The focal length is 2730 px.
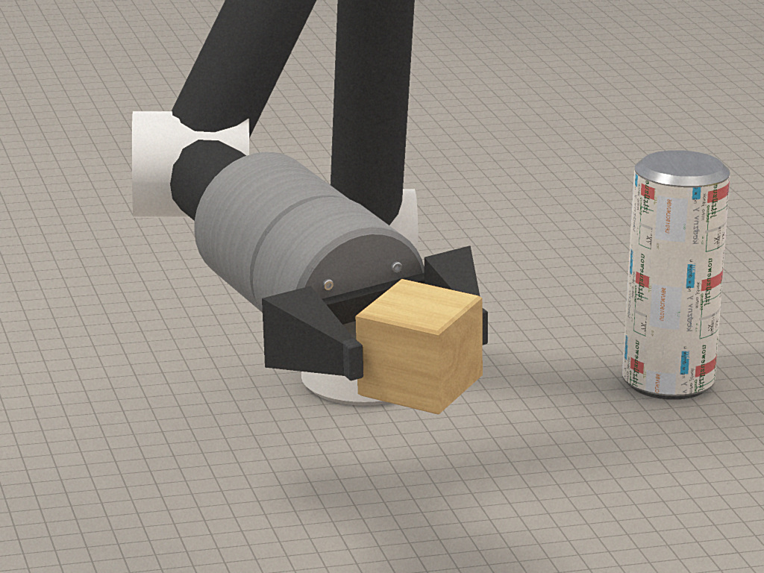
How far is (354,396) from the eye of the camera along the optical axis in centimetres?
152.7

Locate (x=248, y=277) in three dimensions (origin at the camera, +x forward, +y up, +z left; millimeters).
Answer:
(1221, 4, 60)

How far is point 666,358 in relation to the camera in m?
1.537

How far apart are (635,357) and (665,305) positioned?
0.130ft

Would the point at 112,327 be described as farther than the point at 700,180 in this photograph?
Yes

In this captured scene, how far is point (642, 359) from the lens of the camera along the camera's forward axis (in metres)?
1.545

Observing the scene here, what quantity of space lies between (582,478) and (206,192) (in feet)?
1.002

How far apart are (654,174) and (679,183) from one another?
1.6cm

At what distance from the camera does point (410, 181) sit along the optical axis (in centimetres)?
188.6

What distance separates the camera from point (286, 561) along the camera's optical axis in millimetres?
1356

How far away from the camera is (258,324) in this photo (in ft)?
5.384

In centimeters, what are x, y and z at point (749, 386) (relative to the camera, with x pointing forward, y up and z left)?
(157.1, -5.7, -21.1)

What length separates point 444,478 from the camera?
57.01 inches

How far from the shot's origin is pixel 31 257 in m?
1.735

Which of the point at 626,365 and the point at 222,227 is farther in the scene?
the point at 626,365

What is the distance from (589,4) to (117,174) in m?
0.581

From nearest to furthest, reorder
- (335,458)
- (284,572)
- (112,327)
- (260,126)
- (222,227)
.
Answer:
(222,227) < (284,572) < (335,458) < (112,327) < (260,126)
